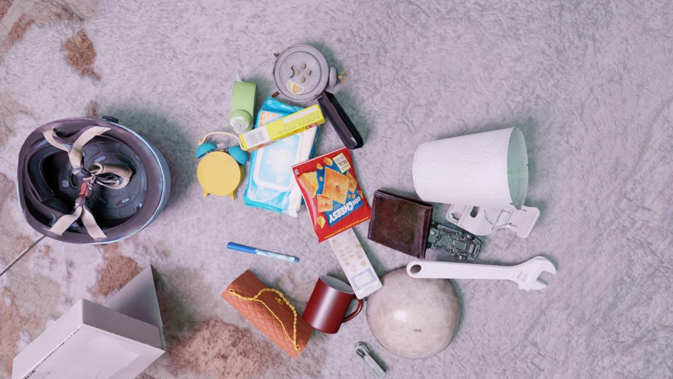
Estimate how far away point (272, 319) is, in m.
0.860
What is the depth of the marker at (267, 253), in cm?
93.5
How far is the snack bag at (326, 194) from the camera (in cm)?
87.9
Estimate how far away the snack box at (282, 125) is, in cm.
84.3
